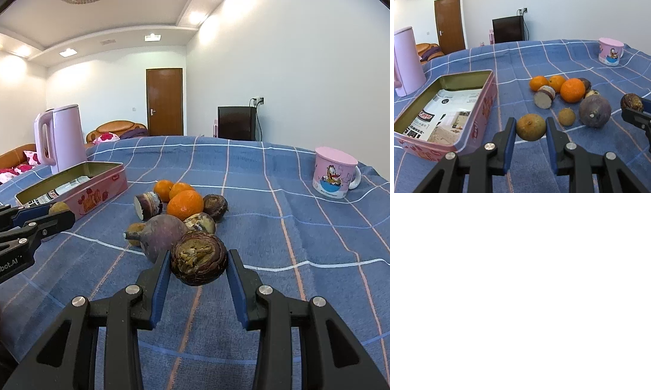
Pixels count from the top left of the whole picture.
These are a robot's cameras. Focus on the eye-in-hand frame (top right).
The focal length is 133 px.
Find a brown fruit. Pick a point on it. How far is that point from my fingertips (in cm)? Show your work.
Where the fingertips would meet: pixel (530, 122), depth ≈ 13.1 cm
Brown fruit: pixel (531, 127), depth ≈ 10.5 cm
Ahead = object depth - fingertip depth = 10.5 - 13.1 = -2.6 cm
Right of the fingertips ≈ 0.1 cm
Down from the fingertips ≈ -0.3 cm
Distance = √(ahead² + right² + down²) = √((-2.6)² + 0.1² + (-0.3)²) = 2.6 cm
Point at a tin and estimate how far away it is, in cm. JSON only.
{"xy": [489, 91], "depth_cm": 22.9}
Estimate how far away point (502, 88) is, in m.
0.298
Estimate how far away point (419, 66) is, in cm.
34.0
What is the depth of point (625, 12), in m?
0.752
